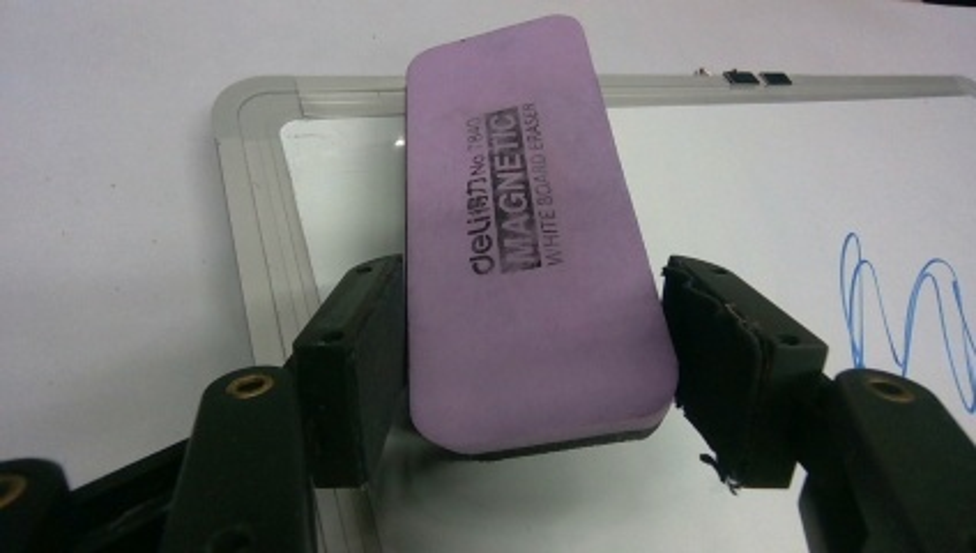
Q1. Could a parallel gripper set to 5.7 cm close around the purple eraser? True or false?
A1. True

Q2. Distance of the scribble located at (859, 273) relative to the purple eraser located at (544, 365)? Tell me briefly.
A2. Close to 17.7 cm.

Q3. From the camera, how far is the purple eraser? Tell me briefly.
A3. Somewhere near 8.4 cm.

